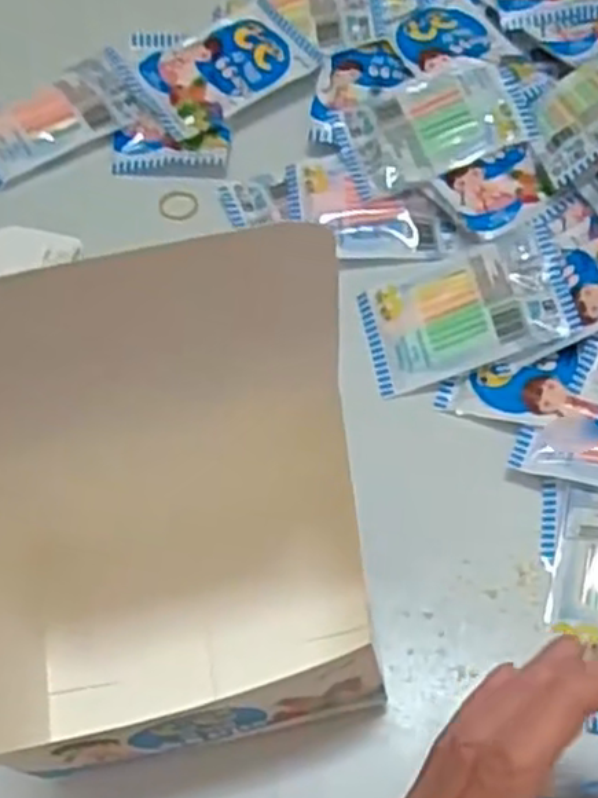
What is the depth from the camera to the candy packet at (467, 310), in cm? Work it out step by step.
Edge pixels: (367, 344), (568, 284)
Physical size across the view ≈ 10.5 cm
Apparent size = √((568 - 367)² + (344 - 284)²) = 210 px
Focal length ≈ 910 px
Depth = focal length × physical size / apparent size = 910 × 10.5 / 210 = 45.5 cm
